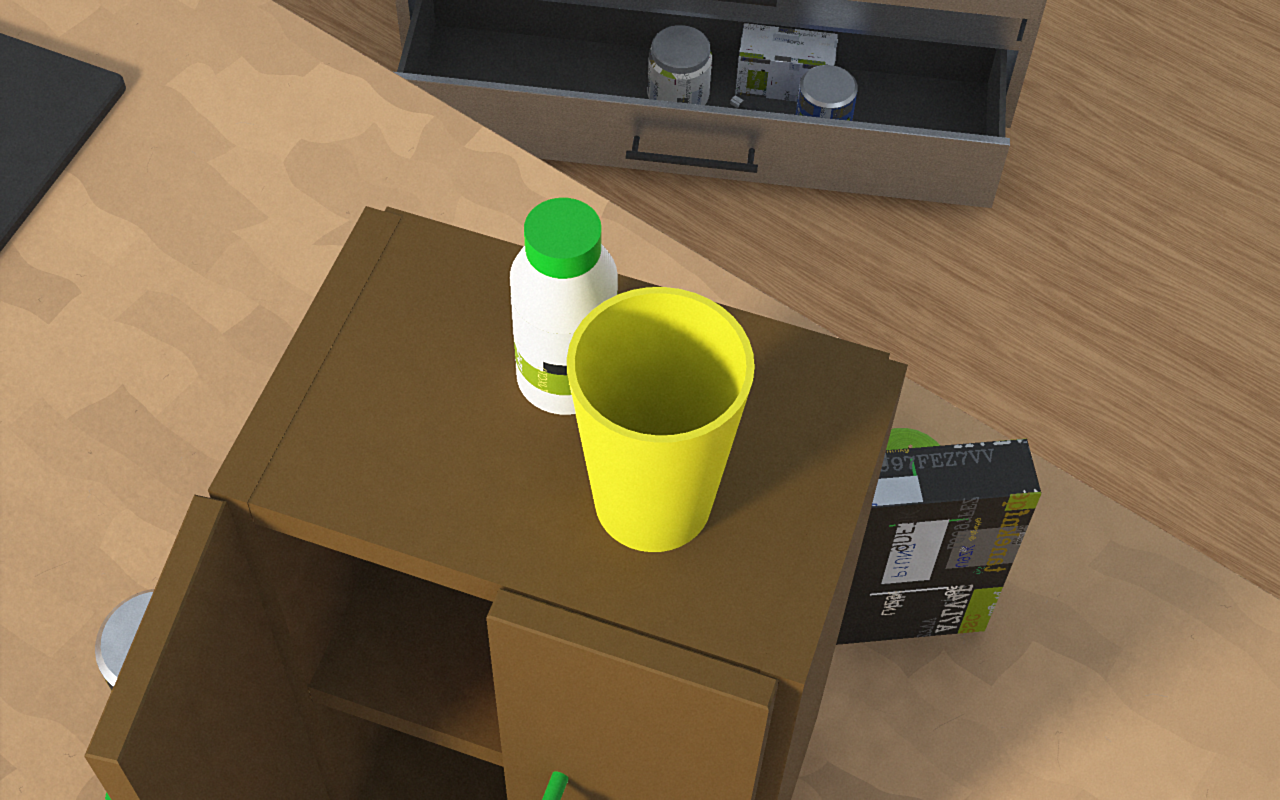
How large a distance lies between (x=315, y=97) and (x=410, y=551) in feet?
2.384

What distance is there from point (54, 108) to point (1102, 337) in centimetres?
137.2

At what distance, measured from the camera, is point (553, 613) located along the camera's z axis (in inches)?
28.35

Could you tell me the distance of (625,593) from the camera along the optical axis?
72.5 centimetres

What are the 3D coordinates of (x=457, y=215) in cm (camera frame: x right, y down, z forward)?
(-13.3, -13.5, 132.1)

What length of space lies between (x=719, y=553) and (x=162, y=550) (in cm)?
55.0

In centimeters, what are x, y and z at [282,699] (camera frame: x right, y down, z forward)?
(-17.6, 14.8, 89.2)

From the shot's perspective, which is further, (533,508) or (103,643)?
(103,643)

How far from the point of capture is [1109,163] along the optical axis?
242.0 centimetres

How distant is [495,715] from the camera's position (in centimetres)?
89.3

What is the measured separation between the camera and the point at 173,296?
1277 mm

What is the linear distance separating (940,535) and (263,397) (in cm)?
42.7

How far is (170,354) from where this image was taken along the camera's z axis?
1.250 m

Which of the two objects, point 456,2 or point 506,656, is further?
point 456,2

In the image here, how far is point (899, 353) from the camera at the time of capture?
224.5 centimetres

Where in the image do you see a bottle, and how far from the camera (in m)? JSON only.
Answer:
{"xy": [556, 295], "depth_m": 0.707}

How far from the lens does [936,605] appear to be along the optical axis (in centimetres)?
110.7

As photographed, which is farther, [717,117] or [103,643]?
[717,117]
